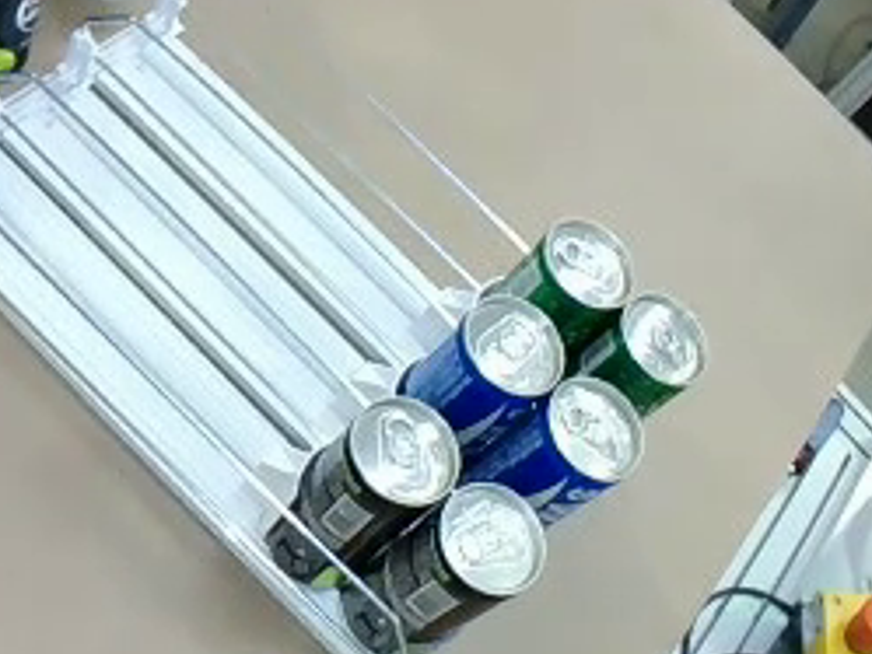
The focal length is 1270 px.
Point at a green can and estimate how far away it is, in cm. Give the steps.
Pixel: (649, 354)
Edges: (616, 323), (686, 387)
Span in the image = √((686 − 616)² + (387 − 323)²) = 95 px
Real span ≈ 4.7 cm
Distance from the camera = focal length × real span ÷ span in the image = 1270 × 4.7 ÷ 95 = 62.8 cm
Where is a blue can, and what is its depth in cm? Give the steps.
Pixel: (502, 361)
Edges: (454, 336), (528, 410)
Span in the image = √((528 − 454)² + (410 − 336)²) = 105 px
Real span ≈ 4.7 cm
Distance from the camera = focal length × real span ÷ span in the image = 1270 × 4.7 ÷ 105 = 56.8 cm
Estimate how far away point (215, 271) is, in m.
0.70
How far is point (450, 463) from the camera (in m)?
0.55
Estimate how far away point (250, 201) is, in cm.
72.6
